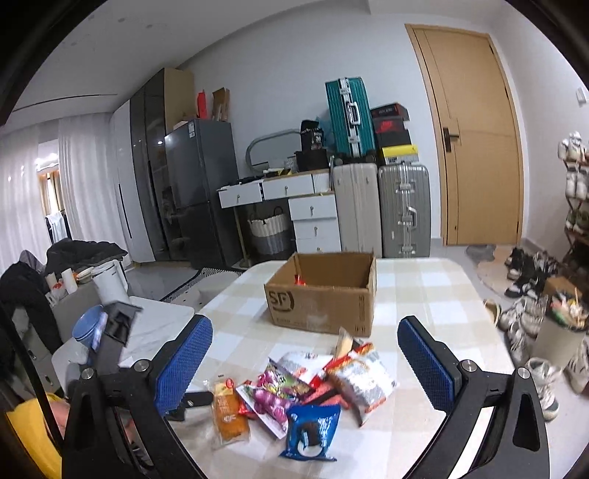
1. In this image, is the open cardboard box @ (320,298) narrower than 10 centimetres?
no
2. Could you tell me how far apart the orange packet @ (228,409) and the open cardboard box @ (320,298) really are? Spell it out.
twenty-six centimetres
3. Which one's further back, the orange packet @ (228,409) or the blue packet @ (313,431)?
the orange packet
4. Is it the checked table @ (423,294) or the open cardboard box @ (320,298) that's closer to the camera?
the open cardboard box
